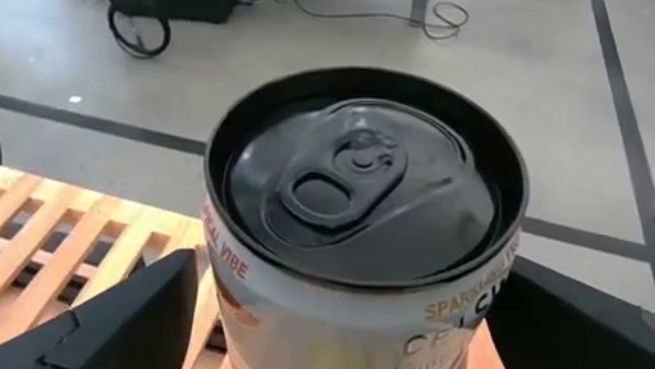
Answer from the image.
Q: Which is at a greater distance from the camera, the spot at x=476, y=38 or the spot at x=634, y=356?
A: The spot at x=476, y=38.
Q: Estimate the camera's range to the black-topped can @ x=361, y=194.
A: About 8.6cm.
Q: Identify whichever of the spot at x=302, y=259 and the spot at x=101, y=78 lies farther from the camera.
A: The spot at x=101, y=78.
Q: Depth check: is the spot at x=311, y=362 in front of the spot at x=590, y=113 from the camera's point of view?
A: Yes.
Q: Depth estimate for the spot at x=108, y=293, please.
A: About 7.8cm.
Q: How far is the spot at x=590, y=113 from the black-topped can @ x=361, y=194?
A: About 243.0cm.
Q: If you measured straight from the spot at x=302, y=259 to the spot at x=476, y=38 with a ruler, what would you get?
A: About 273.7cm.
